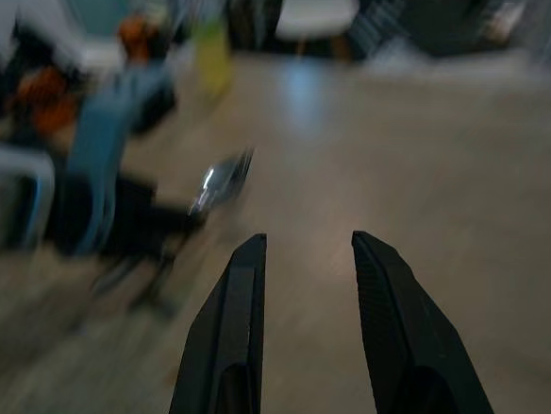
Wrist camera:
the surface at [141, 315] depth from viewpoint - 29.6 centimeters
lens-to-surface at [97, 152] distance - 22.9 centimeters
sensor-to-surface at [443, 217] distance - 33.7 centimeters
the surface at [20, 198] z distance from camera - 20.6 centimeters
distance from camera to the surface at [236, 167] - 42.4 centimeters
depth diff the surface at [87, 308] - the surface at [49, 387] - 4.7 centimeters
